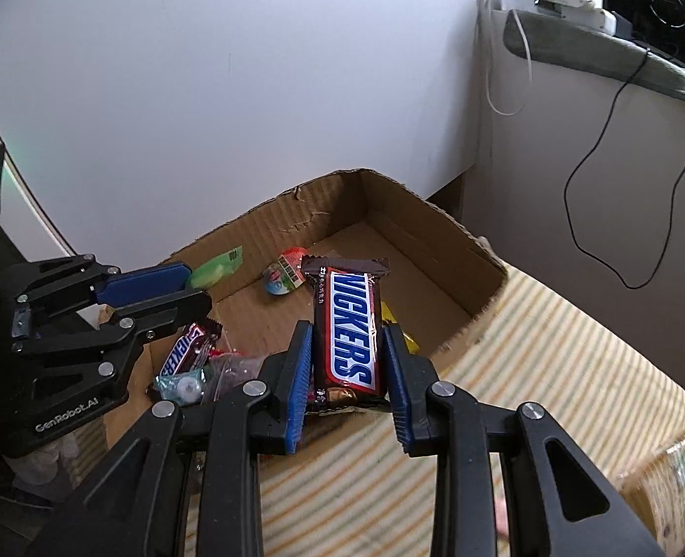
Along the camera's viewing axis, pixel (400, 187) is 8 inches out.
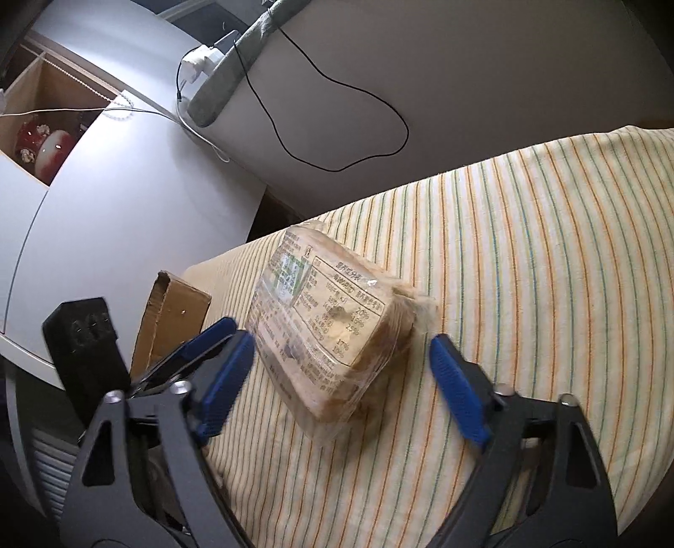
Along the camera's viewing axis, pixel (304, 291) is 5 inches out.
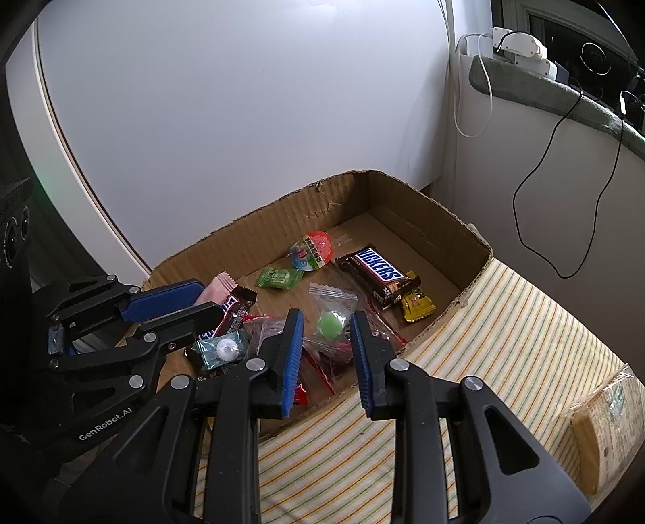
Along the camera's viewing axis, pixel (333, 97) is 11 inches out.
